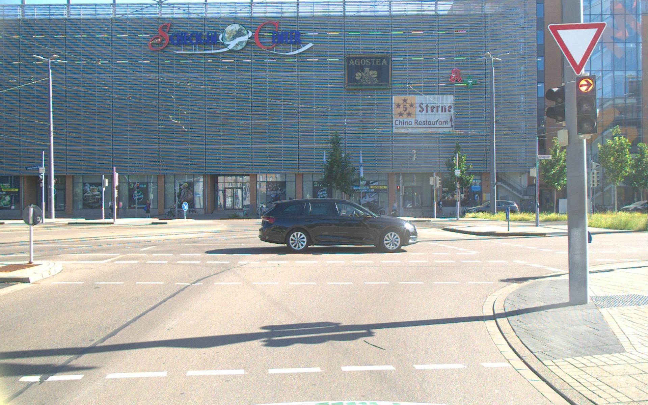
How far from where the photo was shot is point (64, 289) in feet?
29.2

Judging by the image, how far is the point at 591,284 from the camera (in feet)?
32.2

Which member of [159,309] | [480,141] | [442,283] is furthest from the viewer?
[480,141]

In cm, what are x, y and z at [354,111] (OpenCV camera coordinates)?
(288, -966, 6270)

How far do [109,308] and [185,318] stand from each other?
1258 millimetres

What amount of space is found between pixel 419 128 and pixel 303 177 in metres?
14.3

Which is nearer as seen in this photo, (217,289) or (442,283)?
(217,289)

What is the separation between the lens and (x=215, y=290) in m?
9.12

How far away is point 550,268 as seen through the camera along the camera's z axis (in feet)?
41.2

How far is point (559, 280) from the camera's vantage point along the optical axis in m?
10.4

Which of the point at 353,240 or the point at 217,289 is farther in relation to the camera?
the point at 353,240

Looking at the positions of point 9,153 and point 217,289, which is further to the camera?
point 9,153

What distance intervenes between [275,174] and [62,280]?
5364 centimetres

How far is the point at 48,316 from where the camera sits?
23.2ft

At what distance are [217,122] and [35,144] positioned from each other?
2120 cm

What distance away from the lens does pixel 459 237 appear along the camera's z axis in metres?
21.0

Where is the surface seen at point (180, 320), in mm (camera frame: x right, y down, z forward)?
(-1876, 1452, 6868)

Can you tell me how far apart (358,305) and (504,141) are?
198 ft

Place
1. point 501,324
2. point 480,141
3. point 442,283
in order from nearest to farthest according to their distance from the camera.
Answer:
1. point 501,324
2. point 442,283
3. point 480,141

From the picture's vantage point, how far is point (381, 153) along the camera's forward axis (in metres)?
62.5

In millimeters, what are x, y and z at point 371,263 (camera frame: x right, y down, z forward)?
(997, 1454, 12948)

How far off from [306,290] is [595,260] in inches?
333

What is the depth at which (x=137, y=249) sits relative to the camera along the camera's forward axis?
52.0ft
